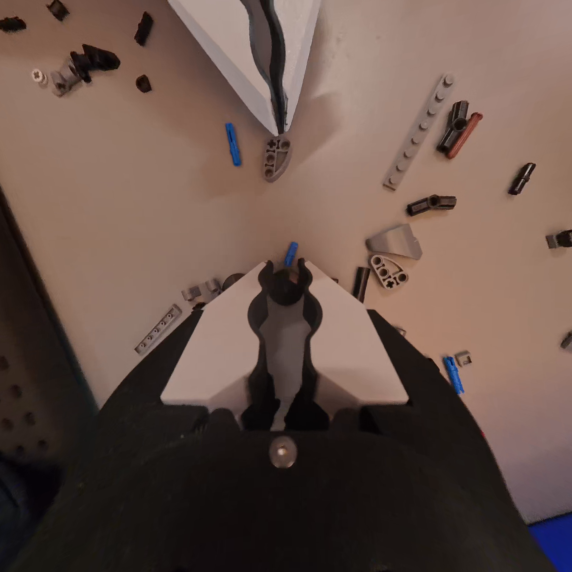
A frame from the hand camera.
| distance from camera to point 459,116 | 12.9 centimeters. |
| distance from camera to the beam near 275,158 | 14.4 centimeters. |
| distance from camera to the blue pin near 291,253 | 15.2 centimeters. |
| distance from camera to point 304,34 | 9.7 centimeters. |
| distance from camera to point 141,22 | 14.3 centimeters. |
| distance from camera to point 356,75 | 13.9 centimeters. |
